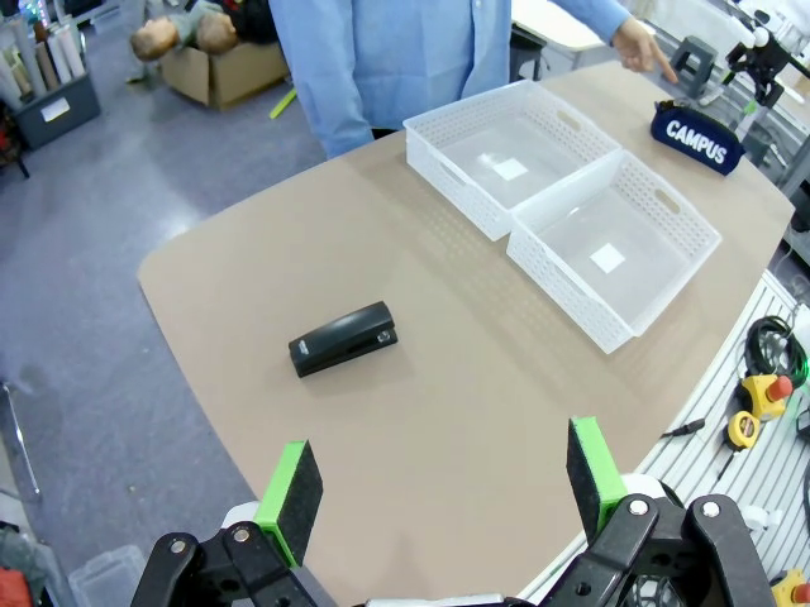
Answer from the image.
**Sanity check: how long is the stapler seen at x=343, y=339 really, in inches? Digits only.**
4.5

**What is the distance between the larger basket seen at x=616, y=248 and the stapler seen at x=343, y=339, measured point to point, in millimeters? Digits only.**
432

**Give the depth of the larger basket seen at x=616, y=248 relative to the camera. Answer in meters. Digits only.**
0.638

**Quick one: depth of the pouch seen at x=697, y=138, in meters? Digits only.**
0.776

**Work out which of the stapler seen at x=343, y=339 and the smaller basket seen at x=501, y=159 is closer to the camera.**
stapler

